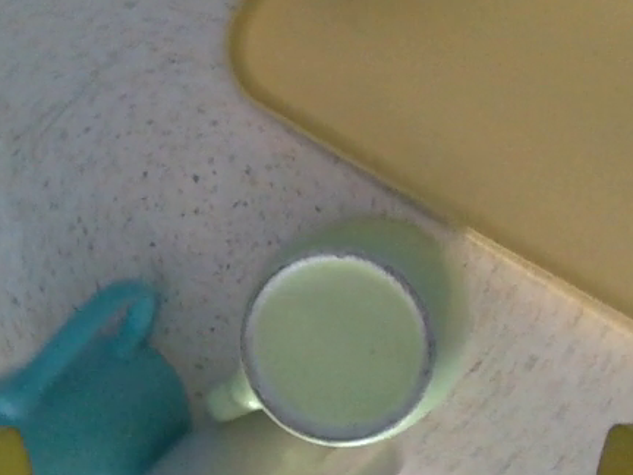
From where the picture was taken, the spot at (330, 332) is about 6.5 inches away.
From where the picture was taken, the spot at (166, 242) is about 11.3 inches away.
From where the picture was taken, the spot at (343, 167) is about 10.5 inches away.
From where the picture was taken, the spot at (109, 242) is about 11.5 inches away.
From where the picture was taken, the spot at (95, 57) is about 11.6 inches away.
